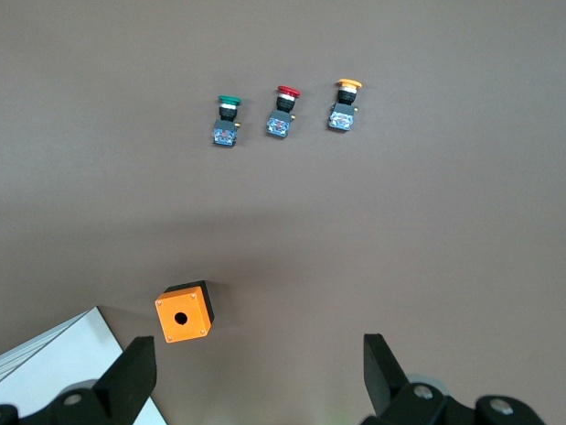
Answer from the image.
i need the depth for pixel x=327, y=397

675 millimeters

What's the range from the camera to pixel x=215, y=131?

577 millimeters

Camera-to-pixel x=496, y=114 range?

583 millimeters

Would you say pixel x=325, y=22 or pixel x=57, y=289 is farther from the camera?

Pixel x=57, y=289

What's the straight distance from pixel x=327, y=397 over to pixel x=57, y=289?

550 millimeters

